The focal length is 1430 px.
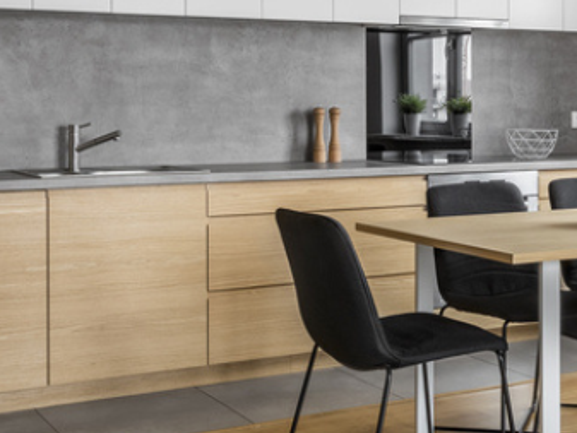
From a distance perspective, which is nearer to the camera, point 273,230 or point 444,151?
point 273,230

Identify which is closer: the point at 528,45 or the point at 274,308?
the point at 274,308

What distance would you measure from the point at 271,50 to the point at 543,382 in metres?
2.48

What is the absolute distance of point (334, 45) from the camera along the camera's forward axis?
566 cm

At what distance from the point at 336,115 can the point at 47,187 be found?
1419 mm

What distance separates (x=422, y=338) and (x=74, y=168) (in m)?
2.02

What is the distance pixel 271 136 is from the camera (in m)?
5.58

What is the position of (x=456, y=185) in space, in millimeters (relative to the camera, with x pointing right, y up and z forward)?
(513, 95, 4357)

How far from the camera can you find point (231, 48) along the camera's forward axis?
545cm

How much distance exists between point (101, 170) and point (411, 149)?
1294 mm

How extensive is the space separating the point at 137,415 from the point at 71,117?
1.21m

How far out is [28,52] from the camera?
513 centimetres

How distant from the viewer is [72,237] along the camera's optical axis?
4.63m

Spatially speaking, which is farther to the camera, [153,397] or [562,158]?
[562,158]

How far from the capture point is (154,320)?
189 inches

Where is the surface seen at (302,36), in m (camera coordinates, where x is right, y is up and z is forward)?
(0.06, 0.70, 5.59)

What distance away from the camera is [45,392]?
187 inches

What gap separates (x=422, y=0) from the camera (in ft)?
18.0

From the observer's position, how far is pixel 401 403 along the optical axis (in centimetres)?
459

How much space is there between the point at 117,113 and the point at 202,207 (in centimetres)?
67

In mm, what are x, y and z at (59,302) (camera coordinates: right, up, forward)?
(-718, -271, 4648)
